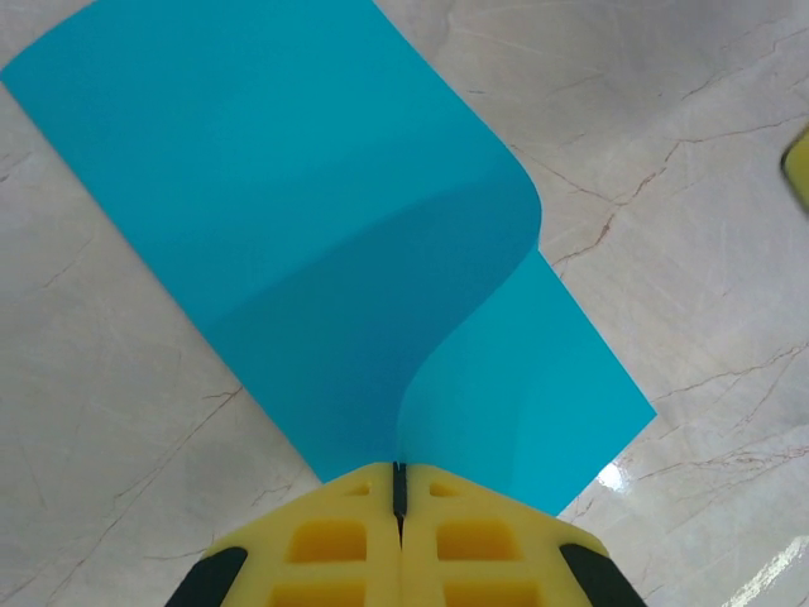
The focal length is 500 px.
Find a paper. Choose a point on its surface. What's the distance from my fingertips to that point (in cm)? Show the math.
Where the fingertips would meet: pixel (401, 493), depth ≈ 9.3 cm
Paper: pixel (316, 215), depth ≈ 14.2 cm
Ahead = object depth − fingertip depth = 14.2 − 9.3 = 4.9 cm
Right of the fingertips ≈ -2.4 cm
Down from the fingertips ≈ -6.1 cm
Distance = √(ahead² + right² + down²) = √(4.9² + (-2.4)² + (-6.1)²) = 8.2 cm
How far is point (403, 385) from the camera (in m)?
0.143
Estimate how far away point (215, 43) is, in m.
0.140
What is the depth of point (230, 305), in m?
0.135
